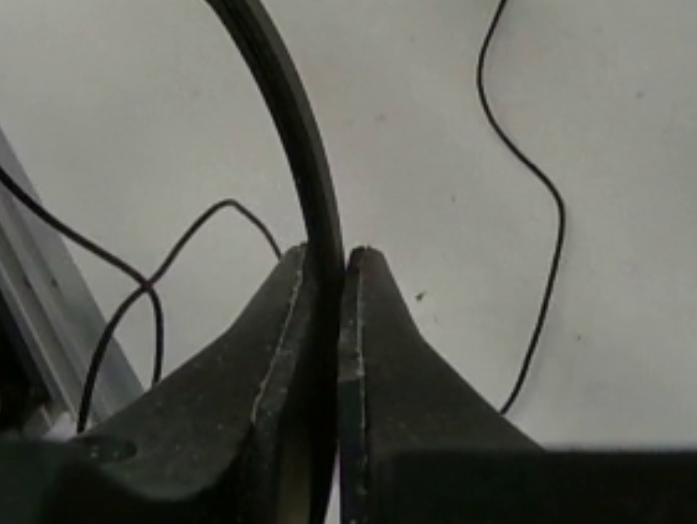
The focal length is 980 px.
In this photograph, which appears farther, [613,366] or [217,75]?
[217,75]

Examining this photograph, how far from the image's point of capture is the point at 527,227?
43.8 centimetres

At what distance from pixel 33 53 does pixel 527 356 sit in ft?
1.51

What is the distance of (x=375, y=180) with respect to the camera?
49.4 cm

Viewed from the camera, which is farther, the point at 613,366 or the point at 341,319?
the point at 613,366

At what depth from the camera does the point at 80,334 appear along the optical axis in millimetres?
598

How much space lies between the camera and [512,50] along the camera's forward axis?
0.46 metres

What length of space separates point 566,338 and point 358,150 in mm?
154

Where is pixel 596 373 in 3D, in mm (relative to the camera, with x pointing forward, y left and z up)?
(405, -103, -45)

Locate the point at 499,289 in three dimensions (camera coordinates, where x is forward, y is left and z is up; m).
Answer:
(0.439, -0.068, -0.012)

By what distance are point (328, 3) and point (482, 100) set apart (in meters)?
0.13

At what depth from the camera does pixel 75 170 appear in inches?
25.30

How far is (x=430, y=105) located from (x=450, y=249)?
7.7 cm

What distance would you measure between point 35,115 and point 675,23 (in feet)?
1.49

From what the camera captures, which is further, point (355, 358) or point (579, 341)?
point (579, 341)

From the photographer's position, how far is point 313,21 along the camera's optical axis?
1.790ft

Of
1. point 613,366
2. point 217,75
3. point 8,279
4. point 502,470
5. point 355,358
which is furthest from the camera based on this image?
point 8,279

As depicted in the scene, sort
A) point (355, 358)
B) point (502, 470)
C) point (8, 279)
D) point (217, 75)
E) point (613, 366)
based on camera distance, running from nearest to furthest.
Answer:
point (502, 470) → point (355, 358) → point (613, 366) → point (217, 75) → point (8, 279)

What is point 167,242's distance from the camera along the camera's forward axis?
0.57 meters

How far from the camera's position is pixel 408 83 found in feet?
1.63

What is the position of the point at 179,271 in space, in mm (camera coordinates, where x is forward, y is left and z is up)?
(562, 96, -5)

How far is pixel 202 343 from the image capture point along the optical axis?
54.0 cm

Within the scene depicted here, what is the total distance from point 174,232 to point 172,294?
3.7 cm
